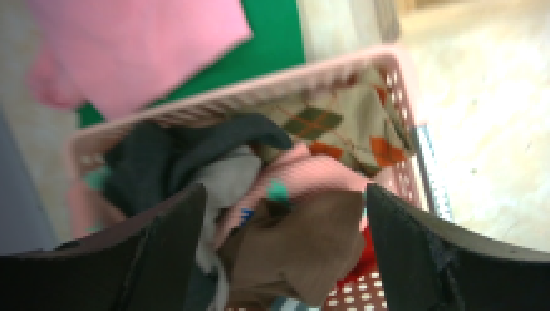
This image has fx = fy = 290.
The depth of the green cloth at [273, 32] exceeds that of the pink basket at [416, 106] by sixty-eight millimetres.
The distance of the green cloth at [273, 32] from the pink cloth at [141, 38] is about one hundred twenty-six millimetres.
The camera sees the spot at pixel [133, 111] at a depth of two hundred ninety-five millimetres.
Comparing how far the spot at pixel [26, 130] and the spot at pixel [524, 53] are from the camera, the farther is the spot at pixel [26, 130].
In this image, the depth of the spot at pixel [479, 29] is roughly two hundred seventy-seven millimetres.
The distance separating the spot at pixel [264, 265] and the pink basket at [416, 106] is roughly one hundred fifty-nine millimetres.
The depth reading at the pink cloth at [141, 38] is two hundred eighty millimetres.
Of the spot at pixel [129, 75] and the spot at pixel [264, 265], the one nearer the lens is the spot at pixel [264, 265].
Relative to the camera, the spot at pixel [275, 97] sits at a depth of two hundred sixty-one millimetres.
